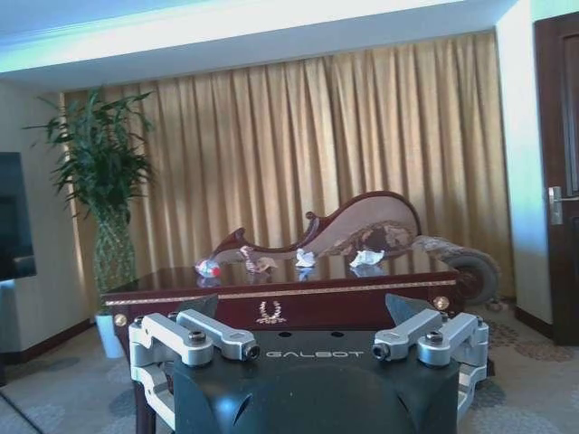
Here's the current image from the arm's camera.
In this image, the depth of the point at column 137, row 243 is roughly 3.48 meters.
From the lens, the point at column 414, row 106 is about 3.16 meters away.
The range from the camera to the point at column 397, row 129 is 3.19 meters.
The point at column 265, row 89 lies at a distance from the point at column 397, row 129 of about 1.26 meters.
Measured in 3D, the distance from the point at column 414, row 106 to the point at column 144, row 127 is 2.54 meters.
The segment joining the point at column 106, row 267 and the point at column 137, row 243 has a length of 0.75 meters.
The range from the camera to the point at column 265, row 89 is 3.27 meters.
